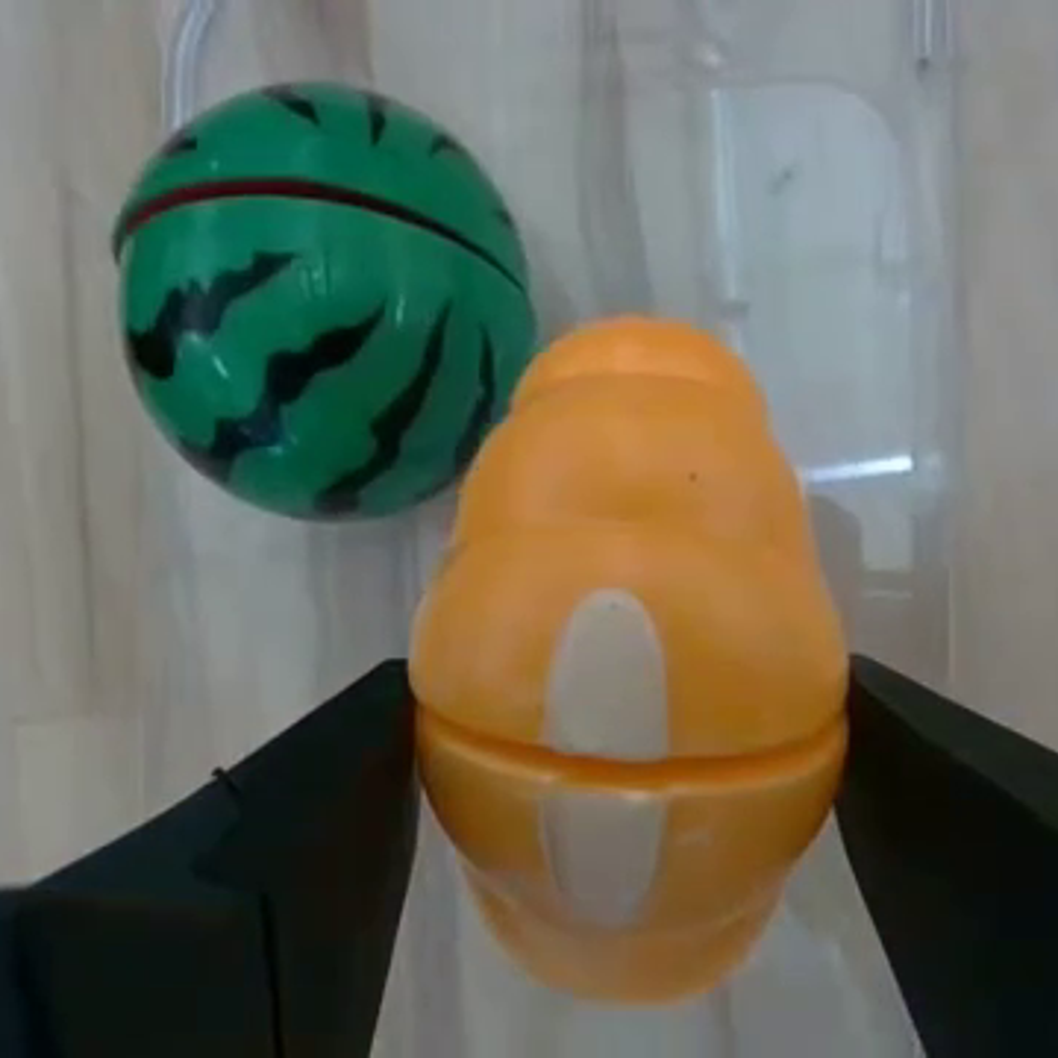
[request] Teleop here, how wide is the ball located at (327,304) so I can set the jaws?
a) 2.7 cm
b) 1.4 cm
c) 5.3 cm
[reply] c)
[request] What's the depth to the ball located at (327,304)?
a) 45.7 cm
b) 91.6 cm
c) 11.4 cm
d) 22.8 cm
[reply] c)
